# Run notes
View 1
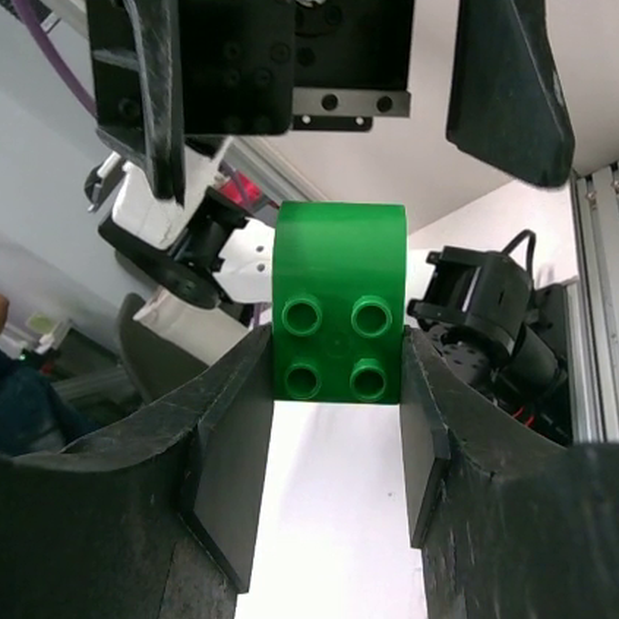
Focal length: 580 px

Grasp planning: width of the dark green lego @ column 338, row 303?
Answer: 3.0 cm
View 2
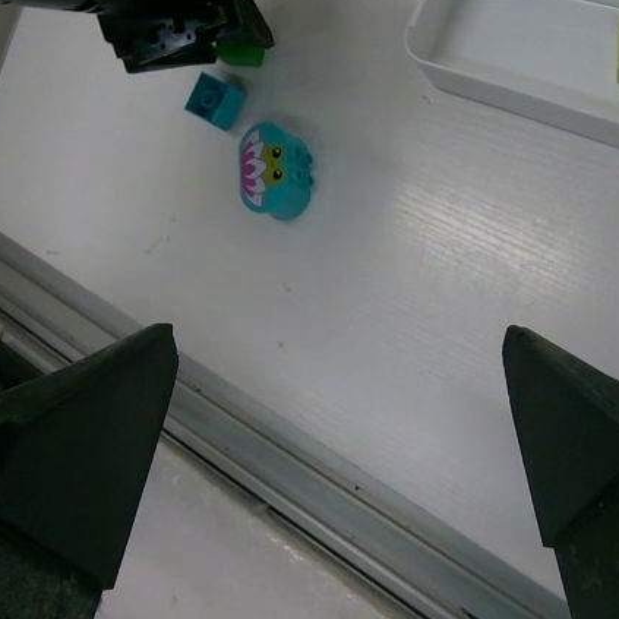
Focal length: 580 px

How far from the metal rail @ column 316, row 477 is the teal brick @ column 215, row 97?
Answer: 28.1 cm
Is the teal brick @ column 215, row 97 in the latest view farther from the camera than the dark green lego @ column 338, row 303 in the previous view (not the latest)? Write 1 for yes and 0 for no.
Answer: 1
